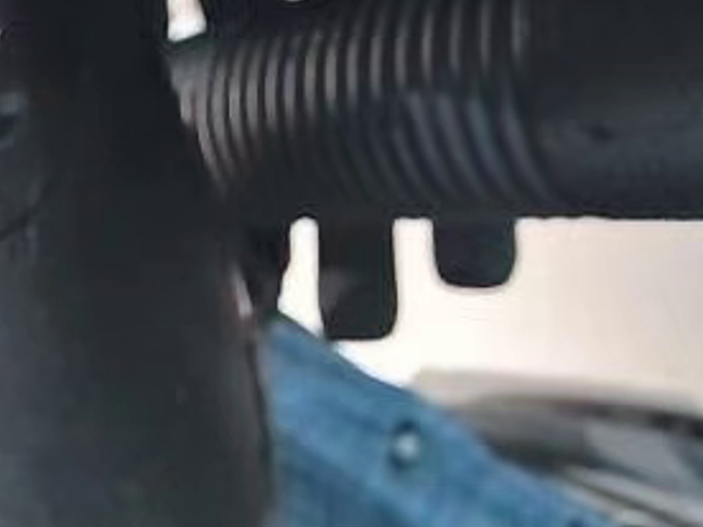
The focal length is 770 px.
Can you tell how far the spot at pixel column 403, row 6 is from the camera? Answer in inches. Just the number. 2.8
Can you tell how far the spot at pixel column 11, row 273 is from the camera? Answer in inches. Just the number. 2.3
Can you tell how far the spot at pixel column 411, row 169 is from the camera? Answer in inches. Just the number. 3.0
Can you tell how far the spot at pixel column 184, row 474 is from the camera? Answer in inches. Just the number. 3.2
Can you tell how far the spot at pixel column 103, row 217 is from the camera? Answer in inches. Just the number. 2.5
